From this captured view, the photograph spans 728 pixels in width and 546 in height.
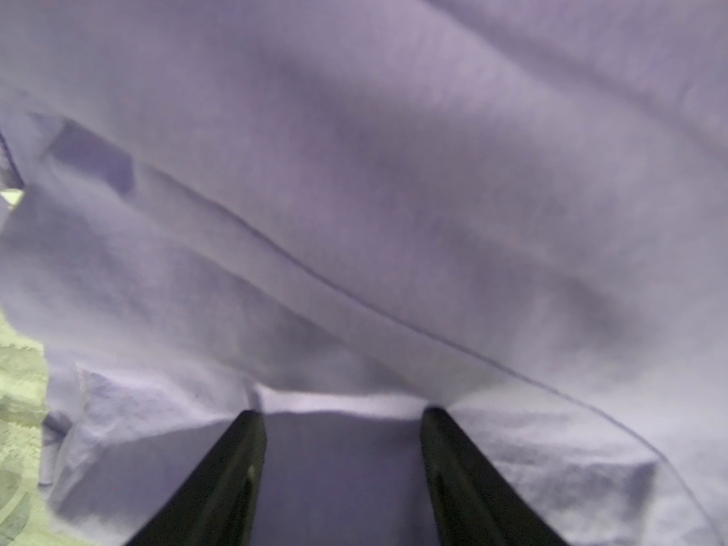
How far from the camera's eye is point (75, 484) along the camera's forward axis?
109 mm

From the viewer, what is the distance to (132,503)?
10.7 centimetres

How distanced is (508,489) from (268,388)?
0.074 metres

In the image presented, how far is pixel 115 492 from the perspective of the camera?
0.108 meters

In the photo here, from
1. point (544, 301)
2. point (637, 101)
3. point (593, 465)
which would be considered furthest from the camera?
point (593, 465)

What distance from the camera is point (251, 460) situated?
0.288 feet

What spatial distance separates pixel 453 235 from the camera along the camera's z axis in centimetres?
7.7

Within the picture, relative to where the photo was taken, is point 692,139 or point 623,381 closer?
point 692,139

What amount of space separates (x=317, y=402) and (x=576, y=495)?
0.087 metres

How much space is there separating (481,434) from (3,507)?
0.935ft

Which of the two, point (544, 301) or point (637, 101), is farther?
point (544, 301)

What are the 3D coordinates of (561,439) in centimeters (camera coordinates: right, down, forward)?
(6.0, 4.7, 10.0)

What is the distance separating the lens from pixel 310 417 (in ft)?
0.358

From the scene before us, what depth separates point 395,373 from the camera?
0.321 feet

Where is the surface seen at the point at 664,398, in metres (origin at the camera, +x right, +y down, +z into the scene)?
(0.080, 0.031, 0.090)

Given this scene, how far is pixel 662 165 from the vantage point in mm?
67

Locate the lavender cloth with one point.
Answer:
[385, 189]
